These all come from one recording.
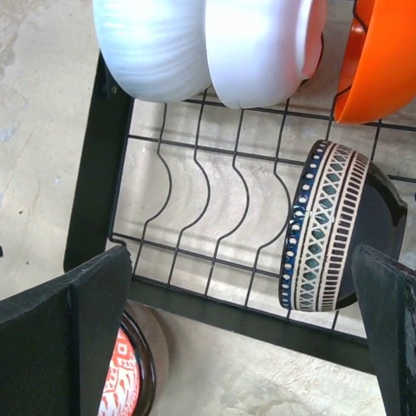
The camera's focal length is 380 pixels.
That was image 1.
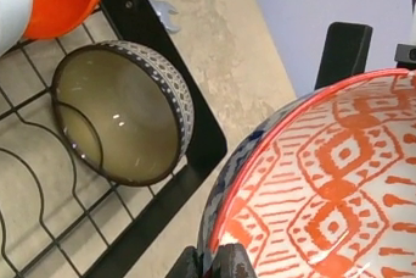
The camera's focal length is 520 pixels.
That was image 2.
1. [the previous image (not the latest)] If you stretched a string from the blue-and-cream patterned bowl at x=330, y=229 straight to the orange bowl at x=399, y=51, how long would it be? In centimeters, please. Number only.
9.8
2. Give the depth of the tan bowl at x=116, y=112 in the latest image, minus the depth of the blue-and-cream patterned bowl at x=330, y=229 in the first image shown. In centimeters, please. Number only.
20.3
